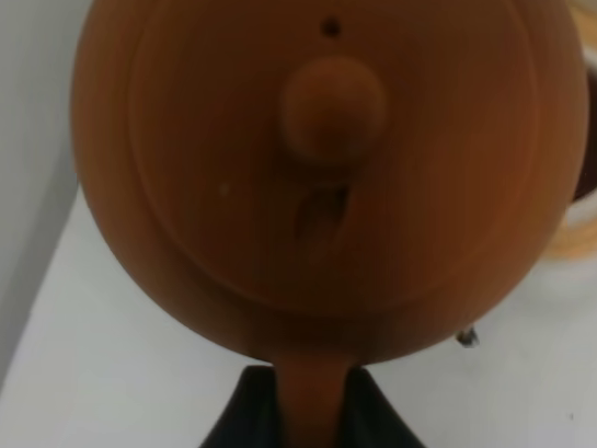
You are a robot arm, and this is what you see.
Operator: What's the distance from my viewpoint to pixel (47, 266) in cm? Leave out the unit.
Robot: 34.9
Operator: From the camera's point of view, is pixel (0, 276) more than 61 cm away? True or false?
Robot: False
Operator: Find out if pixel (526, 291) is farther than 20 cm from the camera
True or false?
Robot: True
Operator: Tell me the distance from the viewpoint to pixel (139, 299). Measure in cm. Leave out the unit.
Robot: 32.4
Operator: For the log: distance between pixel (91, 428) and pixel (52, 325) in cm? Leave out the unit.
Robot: 5.6
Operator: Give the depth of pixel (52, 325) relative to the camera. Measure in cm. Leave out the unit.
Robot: 34.0
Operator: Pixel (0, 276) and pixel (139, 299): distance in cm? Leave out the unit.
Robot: 10.2
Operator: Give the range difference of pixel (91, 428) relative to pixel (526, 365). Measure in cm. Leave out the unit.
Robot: 7.5
